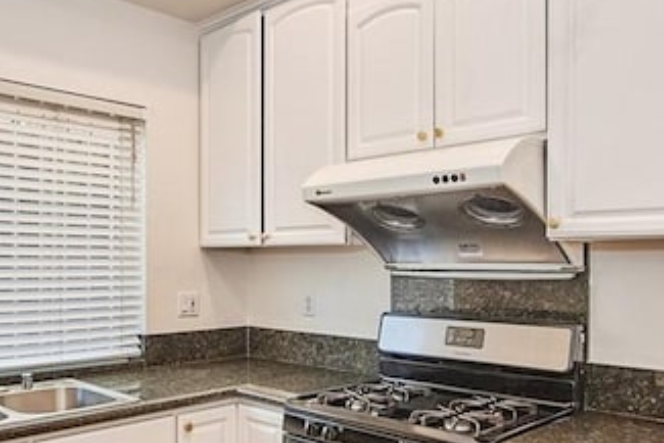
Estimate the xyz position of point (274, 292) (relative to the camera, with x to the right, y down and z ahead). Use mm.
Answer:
(-280, 342, 3152)

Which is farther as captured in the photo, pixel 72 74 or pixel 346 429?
pixel 72 74

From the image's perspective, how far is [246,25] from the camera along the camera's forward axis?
2.95 metres

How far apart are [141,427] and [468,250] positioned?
4.20ft

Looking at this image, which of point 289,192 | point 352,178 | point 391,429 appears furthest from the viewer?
point 289,192

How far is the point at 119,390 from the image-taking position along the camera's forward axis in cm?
231

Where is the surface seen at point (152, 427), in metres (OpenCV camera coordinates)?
(-0.61, 0.70, 2.16)

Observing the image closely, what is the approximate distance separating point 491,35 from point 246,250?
1.56 metres

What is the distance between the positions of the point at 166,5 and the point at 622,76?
186 centimetres

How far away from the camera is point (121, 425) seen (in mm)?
2067

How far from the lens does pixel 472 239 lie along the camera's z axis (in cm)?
239

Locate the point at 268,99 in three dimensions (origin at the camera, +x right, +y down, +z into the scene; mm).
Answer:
(-277, -508, 2831)

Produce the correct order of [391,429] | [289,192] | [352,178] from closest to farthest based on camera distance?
[391,429], [352,178], [289,192]

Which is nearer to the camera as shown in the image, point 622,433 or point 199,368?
point 622,433

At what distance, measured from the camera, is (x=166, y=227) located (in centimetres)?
297

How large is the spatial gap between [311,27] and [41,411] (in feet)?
5.94

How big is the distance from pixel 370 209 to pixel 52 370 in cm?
138

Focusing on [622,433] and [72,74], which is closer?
[622,433]

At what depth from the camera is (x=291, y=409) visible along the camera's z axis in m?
2.18

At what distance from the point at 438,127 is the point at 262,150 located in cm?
84

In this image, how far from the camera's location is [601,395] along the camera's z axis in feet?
7.24

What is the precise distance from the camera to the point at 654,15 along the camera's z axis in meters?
1.91

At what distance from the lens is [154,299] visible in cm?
289
